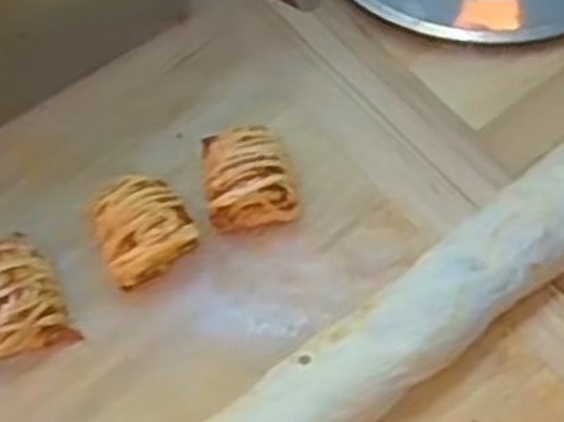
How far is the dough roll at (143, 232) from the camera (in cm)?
61.4
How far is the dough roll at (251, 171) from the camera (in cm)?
63.7
